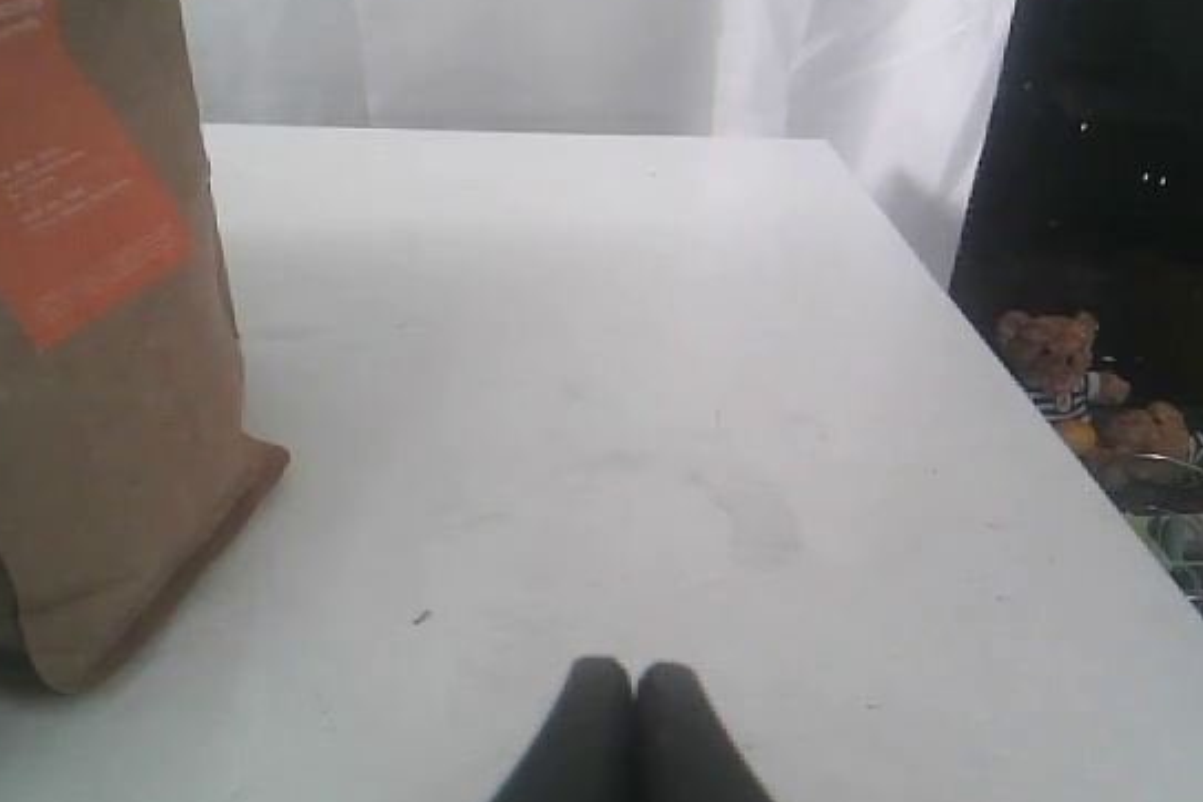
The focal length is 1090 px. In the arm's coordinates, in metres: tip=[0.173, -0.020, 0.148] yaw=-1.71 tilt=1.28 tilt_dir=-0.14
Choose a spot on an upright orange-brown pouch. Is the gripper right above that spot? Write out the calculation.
Upright orange-brown pouch: pixel (85, 300)
Where the gripper would land: below the image
Offset right in the image ≈ -0.143 m
Offset up in the image ≈ 0.181 m
Image right, in the arm's axes = (cos(yaw), sin(yaw)) = (cos(-1.71), sin(-1.71)) = (-0.139, -0.990)
Image up, in the arm's axes = (-sin(yaw), cos(yaw)) = (0.990, -0.139)
Move = offset right × image right + offset up × image up = -0.143 × (-0.139, -0.990) + 0.181 × (0.990, -0.139) = (0.199, 0.116) m
New position = tip + move = (0.173, -0.020) + (0.199, 0.116) = (0.372, 0.096) m
Length of the move = √(0.199² + 0.116²) = 0.230 m
Lined up (within 0.02 m)? 0.230 ≥ 0.02, so no
